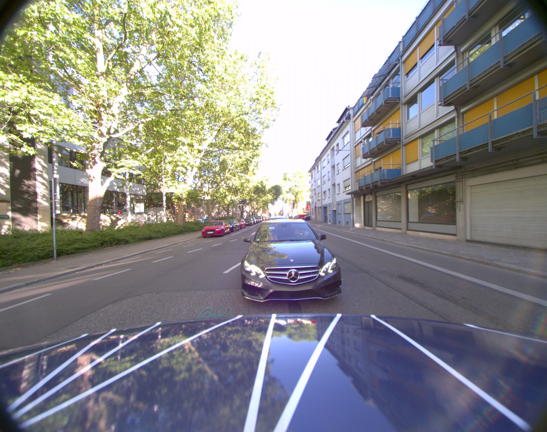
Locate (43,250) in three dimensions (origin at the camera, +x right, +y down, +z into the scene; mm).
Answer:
(-8934, 1231, 7420)

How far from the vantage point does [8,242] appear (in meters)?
6.44

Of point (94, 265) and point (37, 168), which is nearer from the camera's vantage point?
point (94, 265)

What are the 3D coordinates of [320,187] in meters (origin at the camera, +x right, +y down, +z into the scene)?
(9.02, -6.04, 37.55)

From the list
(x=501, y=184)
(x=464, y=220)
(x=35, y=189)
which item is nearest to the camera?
(x=501, y=184)

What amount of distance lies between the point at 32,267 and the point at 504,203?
57.6ft

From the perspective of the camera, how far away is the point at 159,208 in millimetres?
40781

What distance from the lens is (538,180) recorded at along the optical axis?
643 centimetres

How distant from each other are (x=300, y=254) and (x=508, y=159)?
9267 mm

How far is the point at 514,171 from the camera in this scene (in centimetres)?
696

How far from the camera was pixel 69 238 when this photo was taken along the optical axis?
9188 millimetres

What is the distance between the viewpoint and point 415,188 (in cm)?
1203

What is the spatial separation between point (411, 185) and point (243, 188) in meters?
37.6

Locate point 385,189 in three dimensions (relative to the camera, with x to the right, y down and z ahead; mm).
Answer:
(8797, -2236, 15219)

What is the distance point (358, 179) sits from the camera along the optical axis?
54.9ft

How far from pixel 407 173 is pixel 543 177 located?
6685 mm

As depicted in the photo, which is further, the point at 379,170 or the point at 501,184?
the point at 379,170

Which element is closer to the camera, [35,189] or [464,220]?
[464,220]

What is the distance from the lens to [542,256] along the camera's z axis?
632 centimetres

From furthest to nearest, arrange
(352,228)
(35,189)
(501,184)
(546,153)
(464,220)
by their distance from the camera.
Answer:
(352,228) → (35,189) → (464,220) → (501,184) → (546,153)

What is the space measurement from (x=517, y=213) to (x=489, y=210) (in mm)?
937

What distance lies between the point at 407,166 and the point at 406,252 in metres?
7.11

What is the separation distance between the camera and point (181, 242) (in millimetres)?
13839
